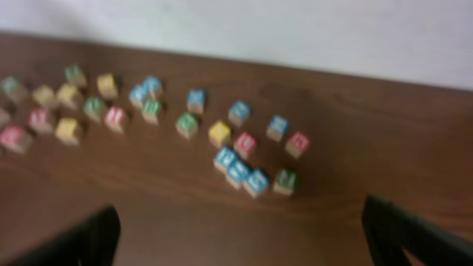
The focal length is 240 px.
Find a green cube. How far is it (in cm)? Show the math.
Pixel: (286, 177)
Edges: (282, 194), (289, 170)
Size in pixels = √((289 - 282)² + (194 - 170)²) = 25 px
Real size ≈ 4.4 cm
Distance = focal length · real size / size in pixels = 240 · 4.4 / 25 = 42.2 cm
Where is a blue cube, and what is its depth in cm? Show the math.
Pixel: (256, 181)
Edges: (247, 191), (264, 174)
Size in pixels = √((264 - 247)² + (191 - 174)²) = 24 px
Real size ≈ 3.9 cm
Distance = focal length · real size / size in pixels = 240 · 3.9 / 24 = 39.0 cm
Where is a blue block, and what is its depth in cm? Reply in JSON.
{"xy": [240, 108], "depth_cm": 47.0}
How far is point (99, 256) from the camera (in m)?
0.083
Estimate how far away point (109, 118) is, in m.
0.450
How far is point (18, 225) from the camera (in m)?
0.378
